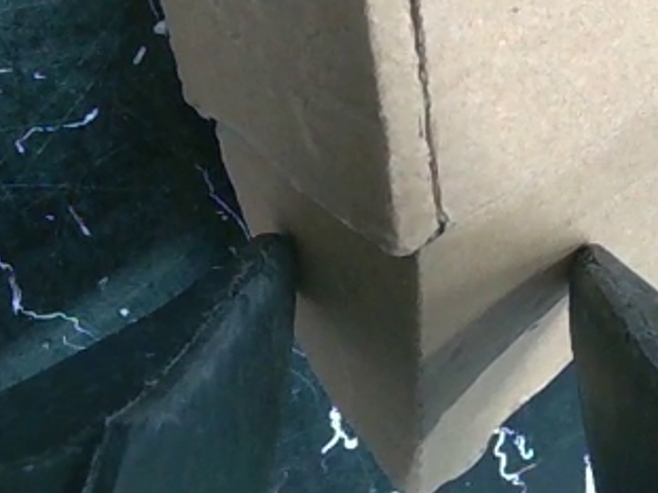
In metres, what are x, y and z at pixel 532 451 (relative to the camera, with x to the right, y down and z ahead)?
(0.060, 0.060, 0.271)

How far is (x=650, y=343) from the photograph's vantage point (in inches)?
3.74

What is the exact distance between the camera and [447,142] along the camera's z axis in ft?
0.348

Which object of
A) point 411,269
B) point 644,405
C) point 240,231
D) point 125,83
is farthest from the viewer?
point 240,231

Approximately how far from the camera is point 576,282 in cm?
13.1

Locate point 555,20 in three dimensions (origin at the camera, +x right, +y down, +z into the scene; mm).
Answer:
(28, -28, 107)

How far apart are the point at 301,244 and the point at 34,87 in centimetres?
4.6

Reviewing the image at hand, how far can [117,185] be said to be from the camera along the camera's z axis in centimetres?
15.6

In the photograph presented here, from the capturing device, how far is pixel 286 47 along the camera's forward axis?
0.110 metres

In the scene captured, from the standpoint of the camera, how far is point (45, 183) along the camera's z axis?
0.149 m

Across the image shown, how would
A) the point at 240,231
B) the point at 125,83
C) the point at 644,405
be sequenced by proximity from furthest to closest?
the point at 240,231
the point at 125,83
the point at 644,405

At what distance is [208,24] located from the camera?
0.126 meters

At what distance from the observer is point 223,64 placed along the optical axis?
0.421 feet

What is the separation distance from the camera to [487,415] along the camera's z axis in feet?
0.493

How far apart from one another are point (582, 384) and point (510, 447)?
0.452 ft

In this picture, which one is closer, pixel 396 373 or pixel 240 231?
pixel 396 373

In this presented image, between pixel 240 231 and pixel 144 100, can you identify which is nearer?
pixel 144 100

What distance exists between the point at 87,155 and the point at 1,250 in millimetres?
19

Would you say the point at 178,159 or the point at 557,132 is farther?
the point at 178,159

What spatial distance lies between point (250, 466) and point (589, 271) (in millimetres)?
51

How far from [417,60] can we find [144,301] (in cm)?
8.7

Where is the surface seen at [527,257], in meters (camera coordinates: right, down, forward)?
(0.028, 0.001, 0.129)

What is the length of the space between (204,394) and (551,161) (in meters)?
0.055
